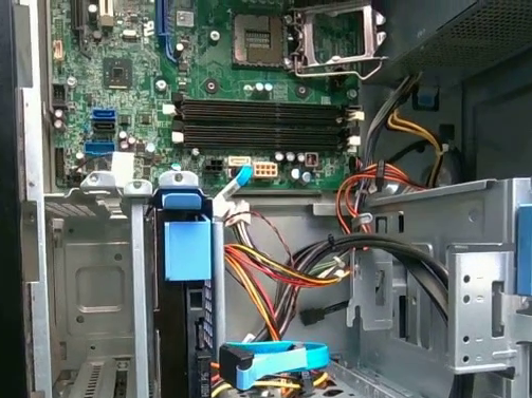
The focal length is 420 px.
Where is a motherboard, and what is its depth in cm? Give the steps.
Location: (179, 84)
Edges: (51, 96), (358, 96)
Span in pixels = 358 − 51 = 307 px
Actual span ≈ 24.2 cm
Depth = focal length × actual span ÷ span in pixels = 420 × 24.2 ÷ 307 = 33.1 cm
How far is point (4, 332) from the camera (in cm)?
15.9
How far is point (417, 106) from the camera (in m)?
0.365
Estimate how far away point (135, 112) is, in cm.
31.7
